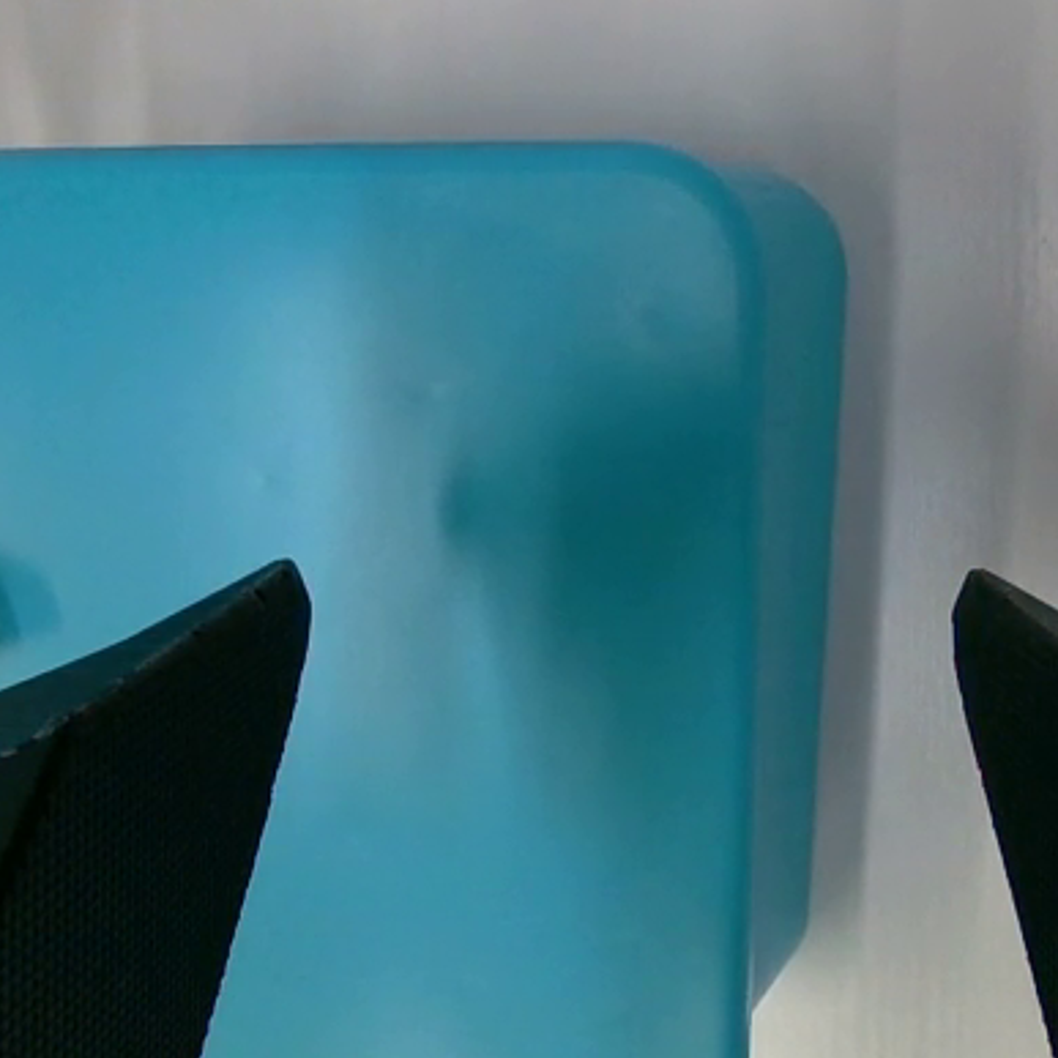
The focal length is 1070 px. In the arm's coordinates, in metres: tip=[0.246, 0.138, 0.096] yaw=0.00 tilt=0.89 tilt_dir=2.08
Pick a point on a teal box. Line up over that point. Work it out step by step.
Teal box: at (512, 389)
Where the gripper would land: (692, 575)
Offset right in the picture ≈ -0.026 m
Offset up in the picture ≈ 0.028 m
Picture right, in the arm's axes = (cos(yaw), sin(yaw)) = (cos(0.00), sin(0.00)) = (1.000, 0.000)
Picture up, in the arm's axes = (-sin(yaw), cos(yaw)) = (0.000, 1.000)
Move = offset right × picture right + offset up × picture up = -0.026 × (1.000, 0.000) + 0.028 × (0.000, 1.000) = (-0.026, 0.028) m
Target = tip + move = (0.246, 0.138) + (-0.026, 0.028) = (0.220, 0.166) m
Distance to move = √((-0.026)² + 0.028²) = 0.038 m
Lined up before the move (within 0.02 m)? 0.038 ≥ 0.02, so no
